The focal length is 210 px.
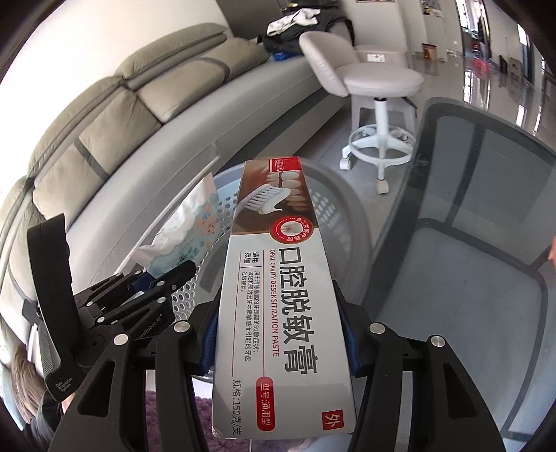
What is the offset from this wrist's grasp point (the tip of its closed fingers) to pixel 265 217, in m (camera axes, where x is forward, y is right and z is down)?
(0.007, -0.010, -0.050)

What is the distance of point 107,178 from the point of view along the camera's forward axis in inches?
26.74

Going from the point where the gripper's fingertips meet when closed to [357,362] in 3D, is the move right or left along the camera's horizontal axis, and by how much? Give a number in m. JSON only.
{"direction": "right", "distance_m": 0.028}

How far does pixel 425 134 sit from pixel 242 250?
317mm

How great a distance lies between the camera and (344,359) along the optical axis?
0.072 m

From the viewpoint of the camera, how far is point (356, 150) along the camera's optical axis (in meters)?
0.720

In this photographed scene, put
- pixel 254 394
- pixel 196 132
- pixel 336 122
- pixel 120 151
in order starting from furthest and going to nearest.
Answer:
pixel 336 122, pixel 120 151, pixel 196 132, pixel 254 394

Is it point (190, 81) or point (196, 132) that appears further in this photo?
point (190, 81)

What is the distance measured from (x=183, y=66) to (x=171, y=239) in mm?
1142

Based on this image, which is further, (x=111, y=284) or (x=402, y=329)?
(x=111, y=284)

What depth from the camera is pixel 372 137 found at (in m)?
0.702

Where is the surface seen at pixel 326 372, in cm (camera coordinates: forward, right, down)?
(6.9, 1.9, 5.2)

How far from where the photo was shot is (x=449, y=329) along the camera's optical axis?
0.121 m

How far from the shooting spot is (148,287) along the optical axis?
16.7 cm

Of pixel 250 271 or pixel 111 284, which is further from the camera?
pixel 111 284

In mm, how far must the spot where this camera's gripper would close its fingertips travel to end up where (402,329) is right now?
104

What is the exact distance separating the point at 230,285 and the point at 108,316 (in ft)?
0.329

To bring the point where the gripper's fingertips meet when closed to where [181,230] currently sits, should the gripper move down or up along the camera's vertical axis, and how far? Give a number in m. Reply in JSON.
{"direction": "up", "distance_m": 0.043}

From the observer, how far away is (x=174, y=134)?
50.9 centimetres

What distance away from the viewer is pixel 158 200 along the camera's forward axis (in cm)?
42.5

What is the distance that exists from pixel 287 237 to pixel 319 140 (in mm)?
1041

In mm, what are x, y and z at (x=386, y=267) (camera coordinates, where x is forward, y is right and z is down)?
(169, 95, 26)

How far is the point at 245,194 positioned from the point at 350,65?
78.2 centimetres

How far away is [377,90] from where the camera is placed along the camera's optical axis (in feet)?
1.460

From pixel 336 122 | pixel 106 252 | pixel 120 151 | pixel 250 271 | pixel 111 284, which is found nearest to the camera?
pixel 250 271

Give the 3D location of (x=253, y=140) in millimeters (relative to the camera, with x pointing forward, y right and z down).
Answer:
(609, -79, -300)

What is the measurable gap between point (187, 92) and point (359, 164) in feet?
2.790
